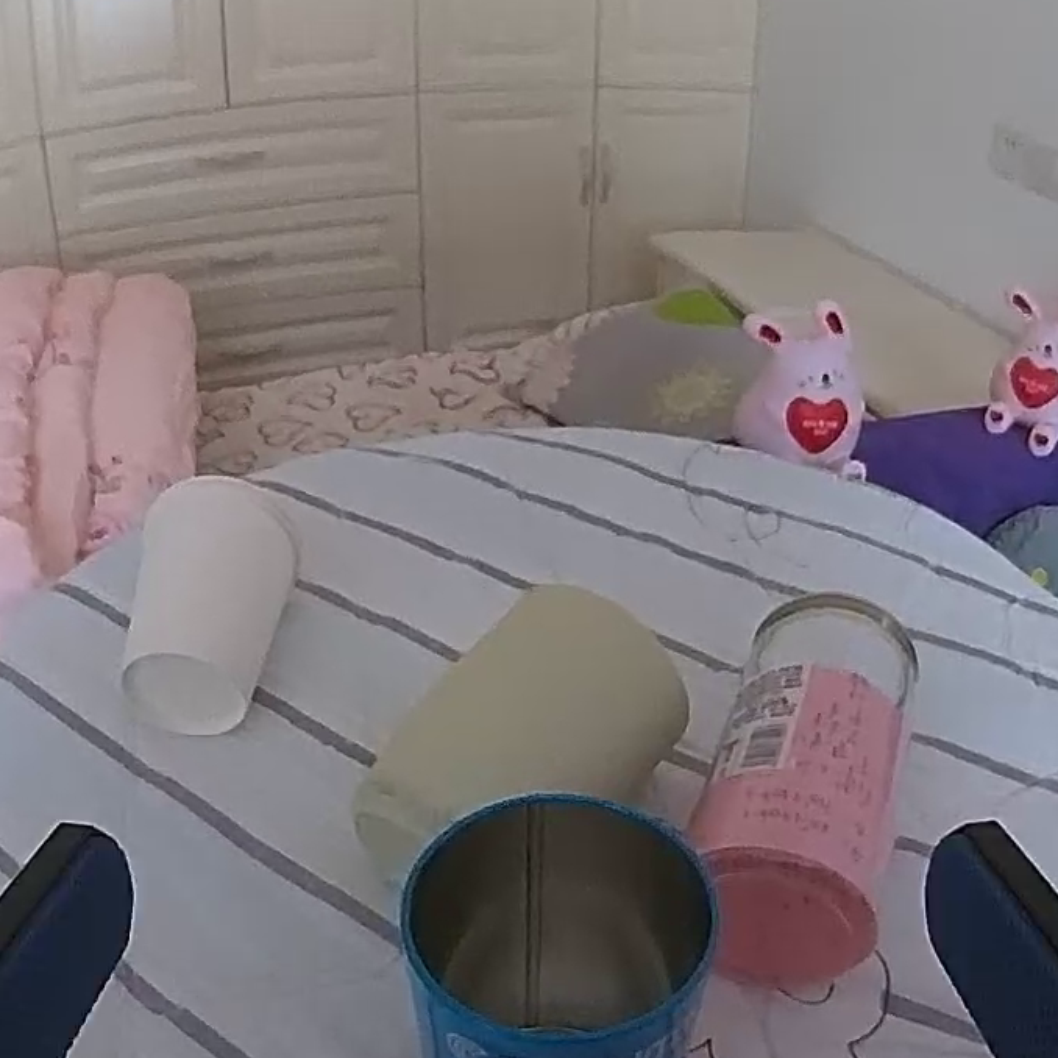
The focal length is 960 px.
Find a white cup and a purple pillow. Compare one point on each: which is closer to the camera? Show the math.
White cup: pixel (209, 603), depth ≈ 36.2 cm
Purple pillow: pixel (997, 462), depth ≈ 87.5 cm
Comparison: 36.2 < 87.5
Closer: white cup
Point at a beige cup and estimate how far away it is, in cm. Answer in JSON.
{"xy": [521, 738], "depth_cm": 29.6}
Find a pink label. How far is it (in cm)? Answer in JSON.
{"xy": [810, 793], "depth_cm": 26.6}
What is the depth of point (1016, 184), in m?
1.330
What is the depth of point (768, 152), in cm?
203.3
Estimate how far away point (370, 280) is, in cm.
205.2
